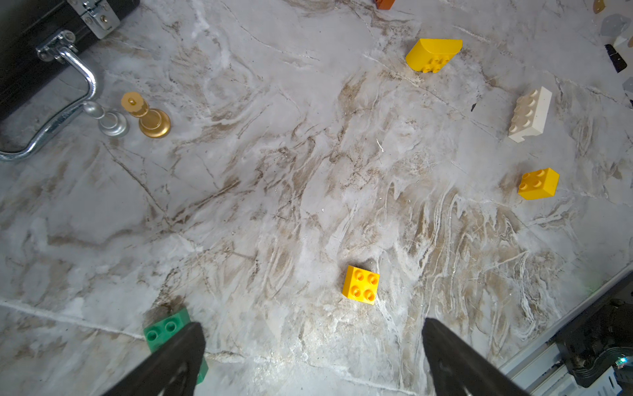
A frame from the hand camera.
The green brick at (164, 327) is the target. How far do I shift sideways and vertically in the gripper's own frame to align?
0.135 meters to the left, 0.096 meters down

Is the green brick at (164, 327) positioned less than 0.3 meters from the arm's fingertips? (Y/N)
Y

